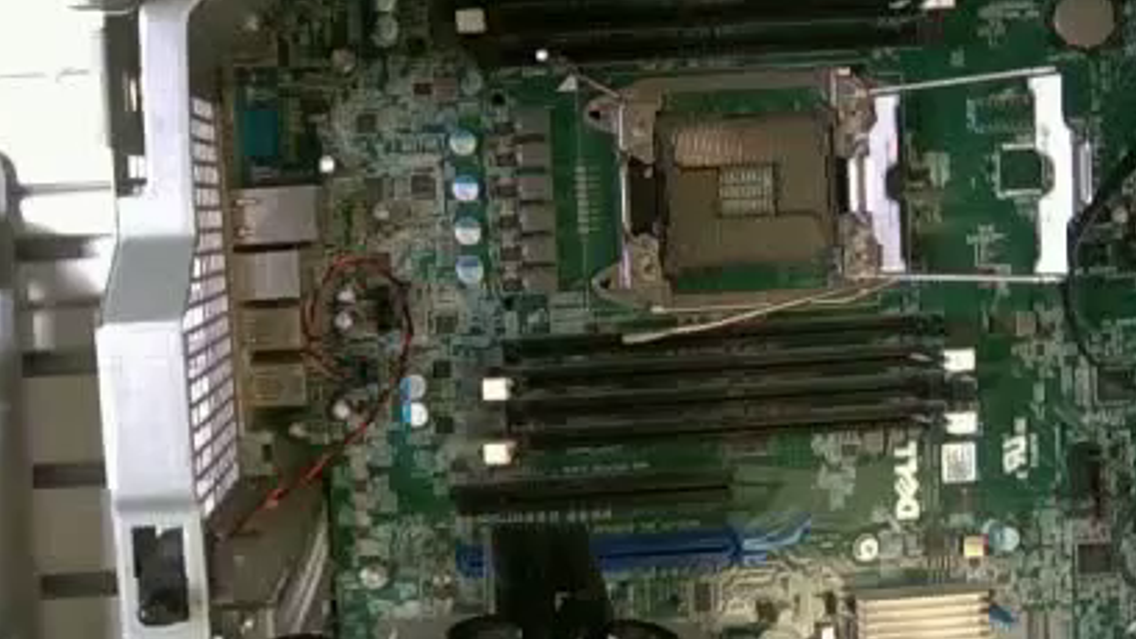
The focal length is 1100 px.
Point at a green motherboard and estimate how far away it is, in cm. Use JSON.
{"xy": [945, 543], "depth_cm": 36.7}
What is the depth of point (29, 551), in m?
0.382
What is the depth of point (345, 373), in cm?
36.0
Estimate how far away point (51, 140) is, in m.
0.376
